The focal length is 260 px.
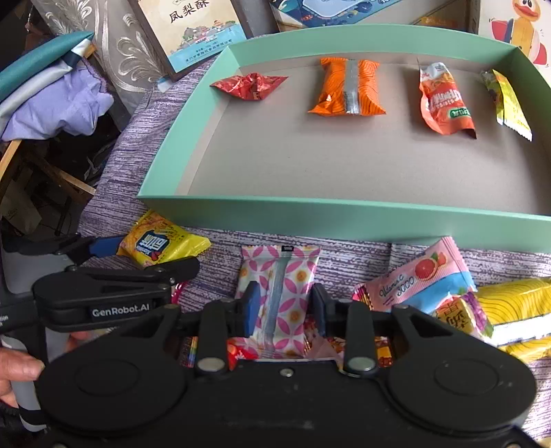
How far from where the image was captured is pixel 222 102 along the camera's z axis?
0.919ft

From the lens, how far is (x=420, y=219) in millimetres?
127

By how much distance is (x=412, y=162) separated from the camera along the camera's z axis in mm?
187

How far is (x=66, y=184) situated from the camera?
0.522 m

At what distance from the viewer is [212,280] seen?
7.82 inches

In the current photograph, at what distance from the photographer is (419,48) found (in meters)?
0.214

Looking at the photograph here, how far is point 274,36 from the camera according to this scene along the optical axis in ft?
0.813

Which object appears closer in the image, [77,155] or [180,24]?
[180,24]

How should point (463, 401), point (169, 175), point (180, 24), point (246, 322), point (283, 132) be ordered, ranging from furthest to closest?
1. point (180, 24)
2. point (283, 132)
3. point (169, 175)
4. point (246, 322)
5. point (463, 401)

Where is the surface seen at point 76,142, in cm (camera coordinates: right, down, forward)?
(-83.1, -33.9, 72.6)

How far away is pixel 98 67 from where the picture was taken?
0.311 m

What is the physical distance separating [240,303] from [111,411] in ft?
0.242

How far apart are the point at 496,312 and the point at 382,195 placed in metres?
0.118

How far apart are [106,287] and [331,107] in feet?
0.751

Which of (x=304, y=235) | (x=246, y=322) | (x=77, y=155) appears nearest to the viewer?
(x=246, y=322)

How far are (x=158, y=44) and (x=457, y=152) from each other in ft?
1.535

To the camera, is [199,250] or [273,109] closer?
[199,250]

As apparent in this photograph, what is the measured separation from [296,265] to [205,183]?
0.463 feet

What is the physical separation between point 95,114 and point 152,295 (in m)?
0.291

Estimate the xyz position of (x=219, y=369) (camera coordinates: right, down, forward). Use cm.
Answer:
(-1.6, 3.4, 5.3)

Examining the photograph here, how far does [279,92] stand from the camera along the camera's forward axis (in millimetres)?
268

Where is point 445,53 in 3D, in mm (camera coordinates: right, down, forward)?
(189, -204, 204)

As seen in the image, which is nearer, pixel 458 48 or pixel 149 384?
pixel 149 384
